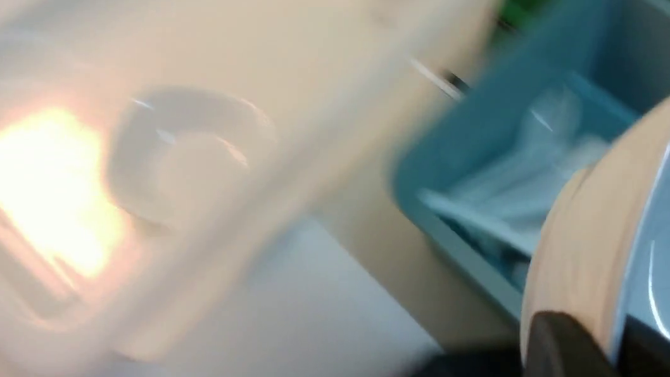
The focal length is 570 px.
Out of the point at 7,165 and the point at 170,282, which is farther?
the point at 7,165

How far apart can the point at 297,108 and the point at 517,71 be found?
0.196m

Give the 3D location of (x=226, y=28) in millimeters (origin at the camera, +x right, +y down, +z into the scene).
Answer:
(-106, -157, 580)

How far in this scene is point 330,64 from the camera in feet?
1.820

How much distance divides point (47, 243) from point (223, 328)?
0.524 feet

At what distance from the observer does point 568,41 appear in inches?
19.31

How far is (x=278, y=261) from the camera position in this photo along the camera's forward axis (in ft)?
1.504

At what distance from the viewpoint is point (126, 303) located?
1.149 ft

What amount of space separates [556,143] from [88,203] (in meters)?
0.399

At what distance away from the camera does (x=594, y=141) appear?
0.494 metres

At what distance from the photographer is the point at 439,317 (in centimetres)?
43.4

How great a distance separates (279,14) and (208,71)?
0.096 meters

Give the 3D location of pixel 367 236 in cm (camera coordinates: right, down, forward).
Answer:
(2.7, 3.9, 46.9)

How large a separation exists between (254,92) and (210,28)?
93 millimetres

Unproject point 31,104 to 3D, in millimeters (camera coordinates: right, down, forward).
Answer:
(-271, -75, 537)

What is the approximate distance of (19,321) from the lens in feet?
1.427

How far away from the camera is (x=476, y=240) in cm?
46.1

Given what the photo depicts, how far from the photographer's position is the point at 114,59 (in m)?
0.562

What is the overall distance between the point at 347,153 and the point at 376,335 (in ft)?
0.540

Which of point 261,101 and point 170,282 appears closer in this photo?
point 170,282
